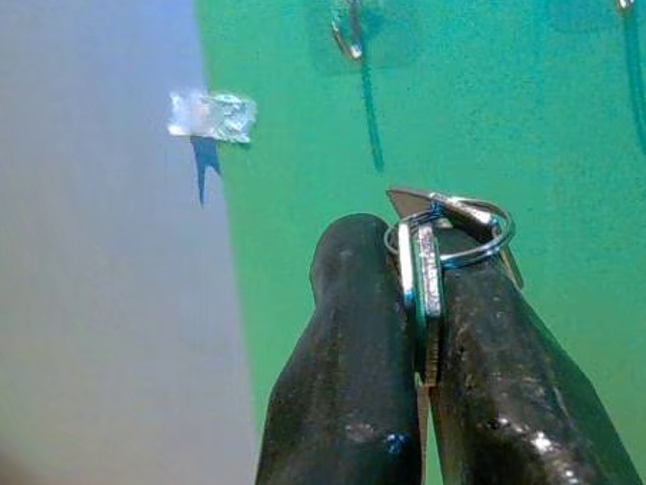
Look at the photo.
Find the depth of the keys at x=422, y=288. Round it.
It's roughly 8 cm from the lens.
need distance the point at x=370, y=319 to the keys at x=422, y=288
Round it.
That's roughly 1 cm.
In this image, is the point at x=452, y=49 over 50 cm away from the camera?
nope
The point at x=572, y=102 and the point at x=370, y=319: which is further from the camera?
The point at x=572, y=102 is further.
Depth to the point at x=193, y=149, please. Round it.
34 cm from the camera.
Which is closer to the camera if you compare the point at x=645, y=322 and the point at x=260, y=132?
That would be the point at x=645, y=322.
What depth does the camera see the point at x=529, y=103 at? Round it.
It's 21 cm away.
how far between the point at x=645, y=322 and the point at x=452, y=49
Round it.
I get 13 cm.
